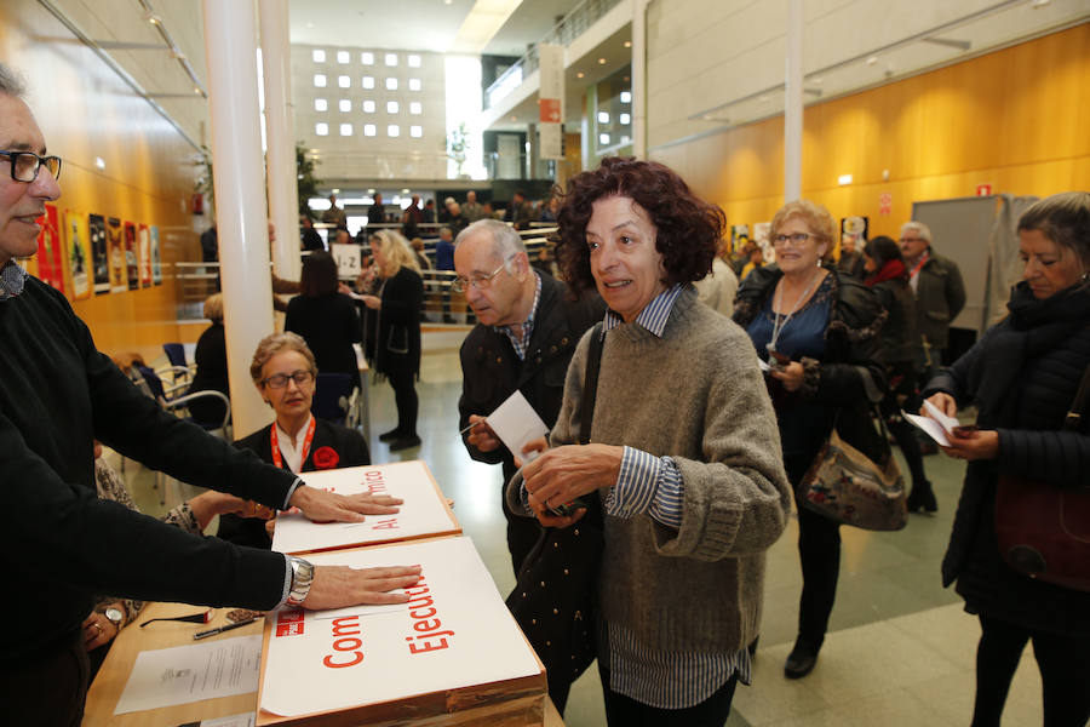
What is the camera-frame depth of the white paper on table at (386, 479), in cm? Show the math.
Edges: (272, 530), (450, 506)
Physical size across the view ≈ 35.7 cm
Apparent size = √((450 - 272)² + (530 - 506)²) = 180 px
Focal length ≈ 660 px
Distance = focal length × physical size / apparent size = 660 × 35.7 / 180 = 130.9 cm
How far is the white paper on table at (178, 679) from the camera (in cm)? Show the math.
Edges: (125, 685), (259, 663)
Physical size across the view ≈ 25.5 cm
Apparent size = √((259 - 125)² + (685 - 663)²) = 136 px
Distance = focal length × physical size / apparent size = 660 × 25.5 / 136 = 123.8 cm
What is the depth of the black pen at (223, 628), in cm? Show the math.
Edges: (193, 638), (260, 616)
Physical size across the view ≈ 15.0 cm
Apparent size = √((260 - 193)² + (638 - 616)²) = 71 px
Distance = focal length × physical size / apparent size = 660 × 15.0 / 71 = 139.4 cm
